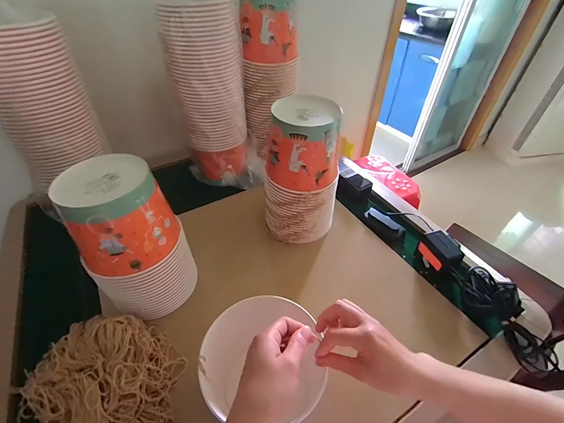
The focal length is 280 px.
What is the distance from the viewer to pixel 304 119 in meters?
0.51

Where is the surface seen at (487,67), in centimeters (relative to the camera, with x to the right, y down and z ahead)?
(147.3, -103.3, 203.3)

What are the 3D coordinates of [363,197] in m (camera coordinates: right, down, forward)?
(0.219, -0.037, 0.759)

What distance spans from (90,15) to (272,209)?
2.223ft

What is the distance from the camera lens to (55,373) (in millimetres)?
409

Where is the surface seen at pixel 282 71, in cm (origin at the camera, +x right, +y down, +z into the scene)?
(0.1, -34.5, 69.5)

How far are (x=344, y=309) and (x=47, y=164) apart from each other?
1.968 ft

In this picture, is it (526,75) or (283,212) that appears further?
(526,75)

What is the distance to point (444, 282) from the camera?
1.889ft

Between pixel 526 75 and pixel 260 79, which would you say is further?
pixel 526 75

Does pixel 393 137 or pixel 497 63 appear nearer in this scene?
pixel 497 63

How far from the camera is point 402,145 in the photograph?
249.4 cm

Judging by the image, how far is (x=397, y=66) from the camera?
2.17 m

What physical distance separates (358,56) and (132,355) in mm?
1378

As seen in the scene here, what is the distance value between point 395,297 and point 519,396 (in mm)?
264

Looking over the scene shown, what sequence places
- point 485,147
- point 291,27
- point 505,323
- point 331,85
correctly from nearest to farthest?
1. point 505,323
2. point 291,27
3. point 331,85
4. point 485,147

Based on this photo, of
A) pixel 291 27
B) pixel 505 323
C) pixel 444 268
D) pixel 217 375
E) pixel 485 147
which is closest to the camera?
pixel 217 375

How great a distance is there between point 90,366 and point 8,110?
444 mm

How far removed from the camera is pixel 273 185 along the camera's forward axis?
59.7 centimetres

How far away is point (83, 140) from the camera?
56.6 centimetres

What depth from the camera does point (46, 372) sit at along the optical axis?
0.41 metres

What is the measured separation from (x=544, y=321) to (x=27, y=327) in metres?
0.96

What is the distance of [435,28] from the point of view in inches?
82.52
